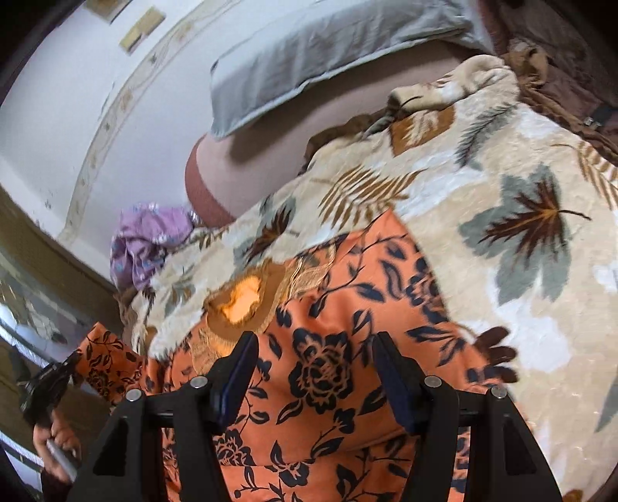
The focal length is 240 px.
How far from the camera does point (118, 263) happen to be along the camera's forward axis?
53.5 centimetres

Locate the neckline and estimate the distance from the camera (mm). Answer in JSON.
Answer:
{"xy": [243, 297], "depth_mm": 315}

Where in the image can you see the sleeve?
(104, 359)

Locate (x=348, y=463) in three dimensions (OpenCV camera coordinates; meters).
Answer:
(0.027, 0.150, 0.141)

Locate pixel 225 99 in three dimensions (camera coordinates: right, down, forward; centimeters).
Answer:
(-15.1, -29.9, 30.9)

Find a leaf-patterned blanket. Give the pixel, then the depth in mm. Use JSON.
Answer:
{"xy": [502, 201], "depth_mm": 173}

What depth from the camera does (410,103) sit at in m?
0.303

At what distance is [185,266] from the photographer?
52.1 cm

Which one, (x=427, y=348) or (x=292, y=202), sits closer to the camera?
(x=427, y=348)

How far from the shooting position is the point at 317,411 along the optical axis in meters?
0.174

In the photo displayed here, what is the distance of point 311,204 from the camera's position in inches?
14.31

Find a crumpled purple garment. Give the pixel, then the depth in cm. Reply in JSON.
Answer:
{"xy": [147, 239], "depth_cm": 51.7}

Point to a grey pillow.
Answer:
[328,54]

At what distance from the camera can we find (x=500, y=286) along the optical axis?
5.89 inches

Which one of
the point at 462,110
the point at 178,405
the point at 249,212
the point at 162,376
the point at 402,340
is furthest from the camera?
the point at 249,212

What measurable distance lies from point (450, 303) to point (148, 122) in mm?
920

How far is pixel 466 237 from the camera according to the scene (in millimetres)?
186

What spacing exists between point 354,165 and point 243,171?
23.6 centimetres

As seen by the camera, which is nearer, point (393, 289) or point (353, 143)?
point (393, 289)

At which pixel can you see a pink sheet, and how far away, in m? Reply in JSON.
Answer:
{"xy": [309, 116], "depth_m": 0.374}

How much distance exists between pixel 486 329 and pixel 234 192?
19.66 inches

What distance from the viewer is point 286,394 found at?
0.197 meters

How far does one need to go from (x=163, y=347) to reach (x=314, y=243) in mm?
385
